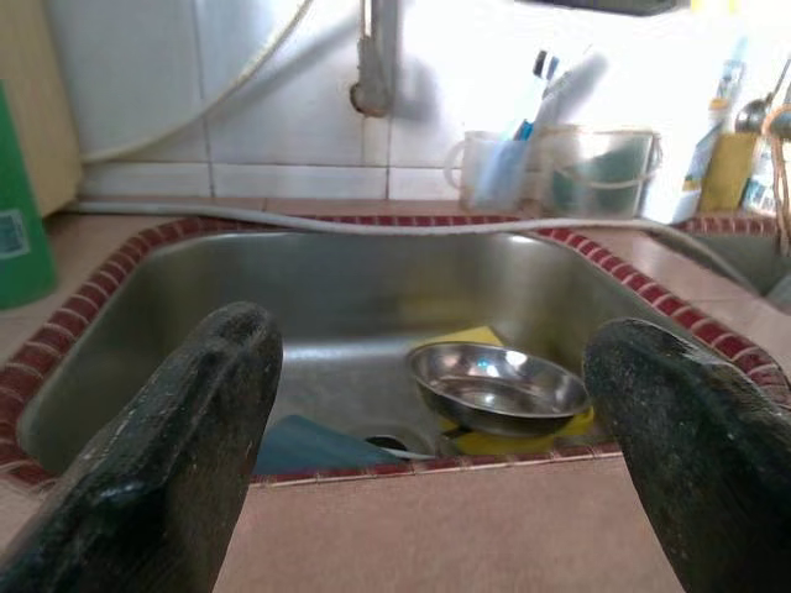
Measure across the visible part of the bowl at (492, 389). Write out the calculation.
True span: about 13.2 cm
Edges: (412, 372), (586, 409)
Apparent span = sqrt((586 - 412)^2 + (409 - 372)^2) = 178 px
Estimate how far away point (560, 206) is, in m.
0.507
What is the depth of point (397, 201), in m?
0.560
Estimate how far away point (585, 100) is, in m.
0.566
